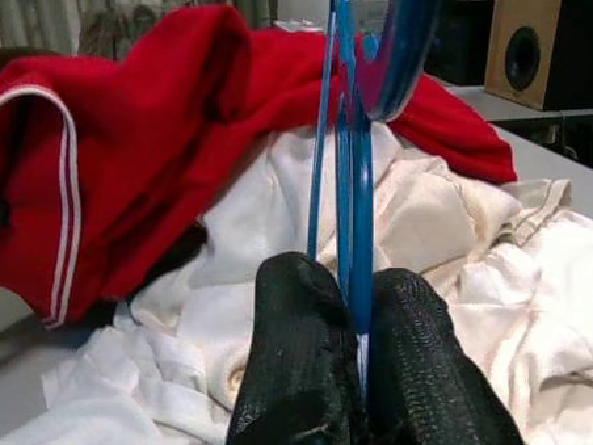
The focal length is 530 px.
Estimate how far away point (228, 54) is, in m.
0.274
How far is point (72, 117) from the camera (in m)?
0.245
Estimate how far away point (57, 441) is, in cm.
22.8
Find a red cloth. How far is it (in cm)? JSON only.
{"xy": [105, 155], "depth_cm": 25.3}
